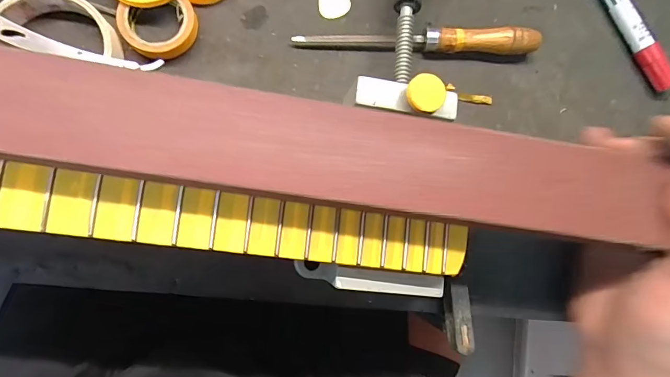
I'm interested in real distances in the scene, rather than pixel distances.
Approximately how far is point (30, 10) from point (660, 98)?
1.623 ft

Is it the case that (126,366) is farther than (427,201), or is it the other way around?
(126,366)

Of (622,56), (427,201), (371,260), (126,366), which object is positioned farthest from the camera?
(126,366)

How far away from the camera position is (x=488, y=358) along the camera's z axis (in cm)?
93.8

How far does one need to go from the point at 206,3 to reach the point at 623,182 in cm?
29.7

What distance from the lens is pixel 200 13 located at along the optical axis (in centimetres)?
27.8

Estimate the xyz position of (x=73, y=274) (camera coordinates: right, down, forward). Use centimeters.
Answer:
(-17.6, 5.8, 24.9)

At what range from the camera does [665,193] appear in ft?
0.653

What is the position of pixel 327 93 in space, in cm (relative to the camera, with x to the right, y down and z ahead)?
(-0.6, -7.3, 28.3)

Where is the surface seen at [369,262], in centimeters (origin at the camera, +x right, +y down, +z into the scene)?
(2.0, 4.2, 20.9)

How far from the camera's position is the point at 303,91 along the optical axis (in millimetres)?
282

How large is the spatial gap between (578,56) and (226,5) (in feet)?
0.947

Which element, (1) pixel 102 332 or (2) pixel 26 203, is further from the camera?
(1) pixel 102 332

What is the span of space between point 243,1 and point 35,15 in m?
0.147

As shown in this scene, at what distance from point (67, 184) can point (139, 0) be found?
14.8 cm

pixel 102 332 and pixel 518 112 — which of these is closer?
pixel 518 112

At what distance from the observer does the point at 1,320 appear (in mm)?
404

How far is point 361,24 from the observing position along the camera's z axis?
29.4cm

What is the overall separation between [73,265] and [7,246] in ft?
0.147

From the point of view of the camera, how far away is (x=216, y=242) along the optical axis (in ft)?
0.655

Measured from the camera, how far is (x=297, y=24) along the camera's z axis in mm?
288

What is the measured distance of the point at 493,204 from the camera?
7.76 inches

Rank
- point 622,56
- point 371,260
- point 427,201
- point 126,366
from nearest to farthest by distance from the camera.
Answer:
point 427,201, point 371,260, point 622,56, point 126,366
